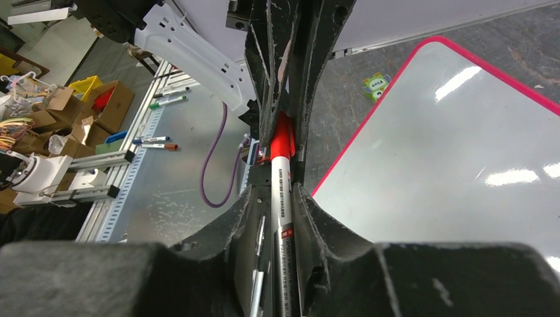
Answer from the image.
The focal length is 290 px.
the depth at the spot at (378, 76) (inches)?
I'd say 22.3 in.
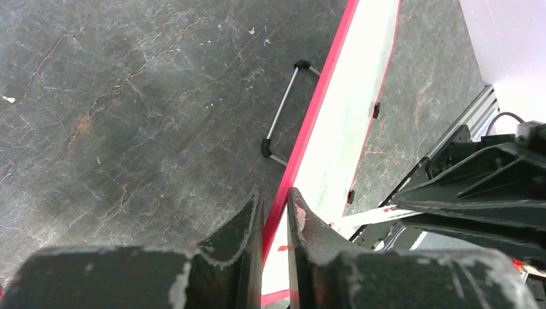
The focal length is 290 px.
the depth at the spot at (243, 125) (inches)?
I'd say 14.7 in.
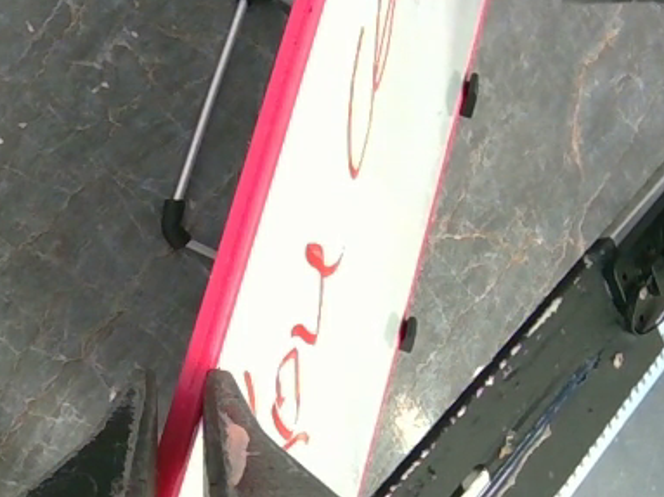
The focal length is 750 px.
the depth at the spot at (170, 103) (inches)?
I'd say 15.0 in.
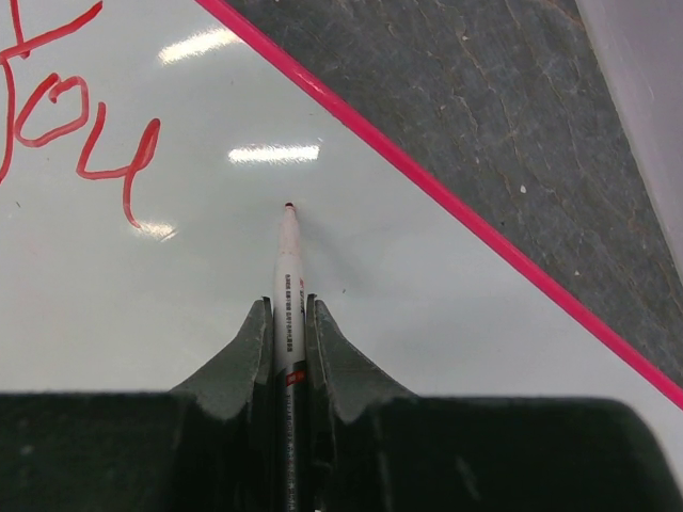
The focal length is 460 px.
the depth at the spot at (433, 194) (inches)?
I'd say 6.9 in.
